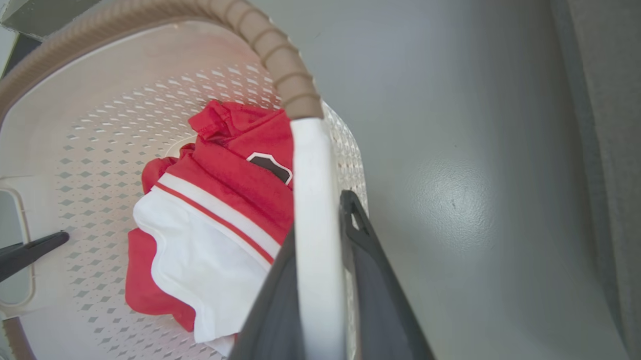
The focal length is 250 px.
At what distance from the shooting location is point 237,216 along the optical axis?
0.170 meters

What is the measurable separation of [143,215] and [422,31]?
0.981ft

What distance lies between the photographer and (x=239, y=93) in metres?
0.201

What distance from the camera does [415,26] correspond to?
0.251m

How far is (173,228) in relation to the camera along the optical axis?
0.176m

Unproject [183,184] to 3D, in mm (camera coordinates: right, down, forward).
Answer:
(-99, 3, 180)

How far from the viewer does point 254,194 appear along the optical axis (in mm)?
180

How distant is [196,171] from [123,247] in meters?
0.127

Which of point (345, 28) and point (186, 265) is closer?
point (186, 265)

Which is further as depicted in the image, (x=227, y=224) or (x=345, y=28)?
(x=345, y=28)

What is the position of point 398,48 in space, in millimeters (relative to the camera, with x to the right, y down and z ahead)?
(80, -135, 255)

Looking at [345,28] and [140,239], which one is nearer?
[140,239]

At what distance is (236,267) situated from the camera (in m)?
0.165

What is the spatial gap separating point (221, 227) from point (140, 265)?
0.088m

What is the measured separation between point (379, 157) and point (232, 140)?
0.505 ft

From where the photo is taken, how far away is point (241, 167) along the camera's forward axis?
18.7cm

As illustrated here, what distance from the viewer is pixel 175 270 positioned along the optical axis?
17.2 cm

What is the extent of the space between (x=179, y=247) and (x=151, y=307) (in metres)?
0.072

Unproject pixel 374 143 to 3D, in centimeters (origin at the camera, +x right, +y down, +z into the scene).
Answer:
(6.0, -4.0, 28.1)

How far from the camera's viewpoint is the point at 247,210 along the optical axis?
6.75 inches

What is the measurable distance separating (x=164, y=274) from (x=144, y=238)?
4.3 centimetres
